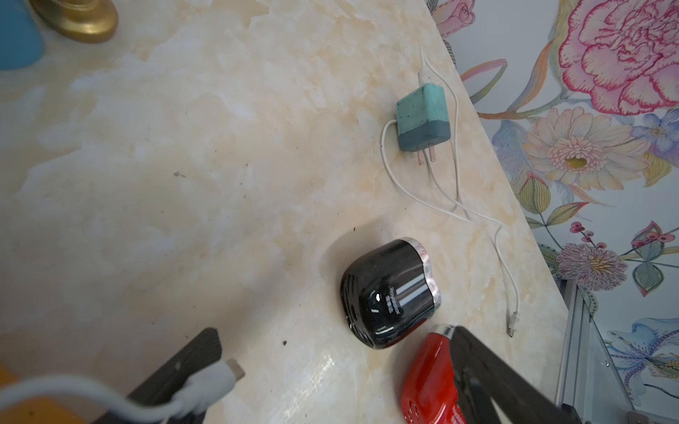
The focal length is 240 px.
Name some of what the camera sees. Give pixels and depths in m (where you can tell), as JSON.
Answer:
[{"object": "black electric shaver", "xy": [392, 294], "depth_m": 0.146}, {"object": "white cable plug", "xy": [216, 378]}]

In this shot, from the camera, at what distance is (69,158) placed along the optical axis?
10.5 centimetres

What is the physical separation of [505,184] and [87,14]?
442 mm

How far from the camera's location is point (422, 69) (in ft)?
0.952

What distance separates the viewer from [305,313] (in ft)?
0.486

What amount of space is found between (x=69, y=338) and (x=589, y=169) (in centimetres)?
55.8

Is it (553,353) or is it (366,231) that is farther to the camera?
(553,353)

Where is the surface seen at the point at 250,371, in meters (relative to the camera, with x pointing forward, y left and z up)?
(0.126, 0.045, -0.082)

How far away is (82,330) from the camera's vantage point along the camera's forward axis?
97mm

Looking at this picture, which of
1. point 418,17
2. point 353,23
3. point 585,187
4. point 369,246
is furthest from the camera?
point 585,187

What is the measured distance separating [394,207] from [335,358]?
121mm

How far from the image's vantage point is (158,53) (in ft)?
0.439

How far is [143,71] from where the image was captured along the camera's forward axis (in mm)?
128

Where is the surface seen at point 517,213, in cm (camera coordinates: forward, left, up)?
(35.4, -27.0, -0.9)

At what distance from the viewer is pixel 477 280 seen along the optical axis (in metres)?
0.260

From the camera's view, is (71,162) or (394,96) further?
(394,96)

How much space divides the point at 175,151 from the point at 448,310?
0.802 feet

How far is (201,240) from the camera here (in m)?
0.126
